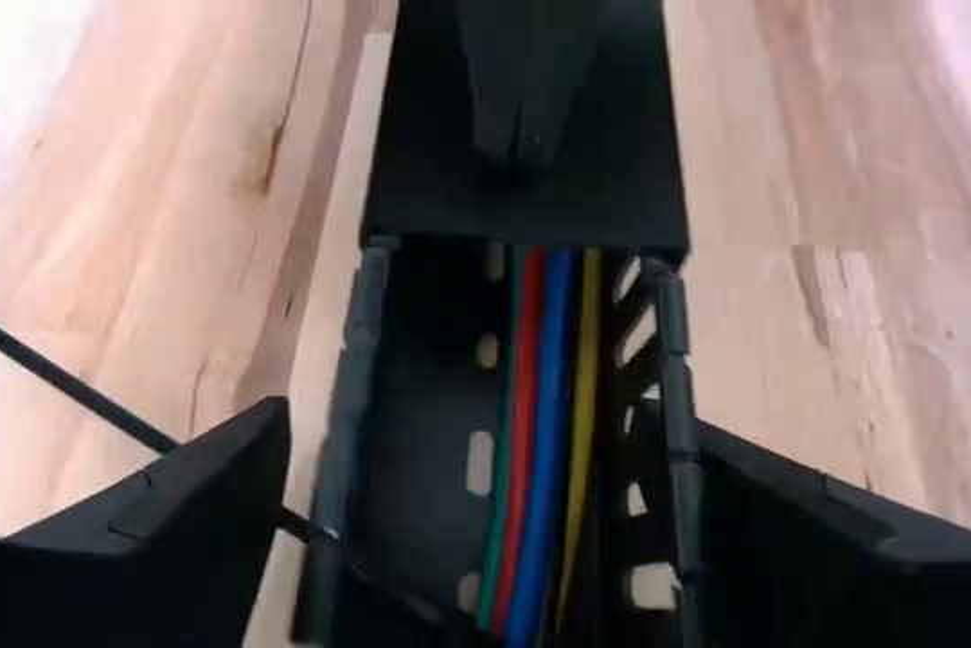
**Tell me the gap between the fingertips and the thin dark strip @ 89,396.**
94 mm

